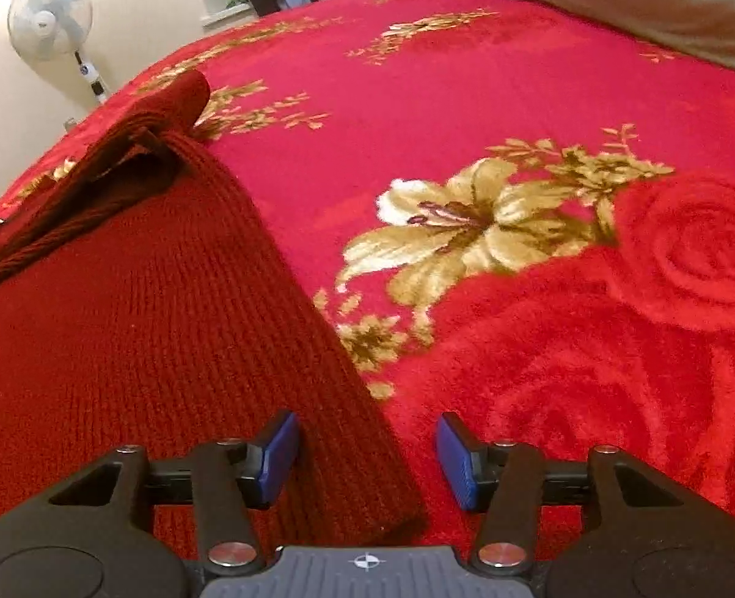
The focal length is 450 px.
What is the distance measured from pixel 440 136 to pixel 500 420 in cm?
24.1

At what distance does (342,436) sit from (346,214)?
164mm

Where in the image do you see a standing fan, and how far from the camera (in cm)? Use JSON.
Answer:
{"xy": [49, 20], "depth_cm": 133.4}

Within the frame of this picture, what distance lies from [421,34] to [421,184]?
1.625 ft

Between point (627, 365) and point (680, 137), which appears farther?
point (680, 137)

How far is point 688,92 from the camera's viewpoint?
1.109 ft

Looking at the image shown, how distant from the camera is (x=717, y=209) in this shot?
20.8 cm

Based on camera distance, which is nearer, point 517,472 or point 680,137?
point 517,472

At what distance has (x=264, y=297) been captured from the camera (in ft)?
0.66

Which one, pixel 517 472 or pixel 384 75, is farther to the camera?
pixel 384 75

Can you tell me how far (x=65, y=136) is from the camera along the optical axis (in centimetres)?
88.1

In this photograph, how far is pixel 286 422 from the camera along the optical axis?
121mm

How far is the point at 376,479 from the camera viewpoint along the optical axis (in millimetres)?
130

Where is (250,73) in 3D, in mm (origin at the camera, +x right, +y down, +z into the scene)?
(-193, -375, 681)

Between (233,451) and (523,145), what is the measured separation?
0.933 feet

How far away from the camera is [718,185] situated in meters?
0.22

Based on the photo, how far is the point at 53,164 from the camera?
2.315 feet

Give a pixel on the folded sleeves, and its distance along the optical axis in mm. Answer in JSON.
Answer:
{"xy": [66, 209], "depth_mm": 360}

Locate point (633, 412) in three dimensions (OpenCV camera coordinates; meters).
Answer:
(0.098, 0.041, 0.145)
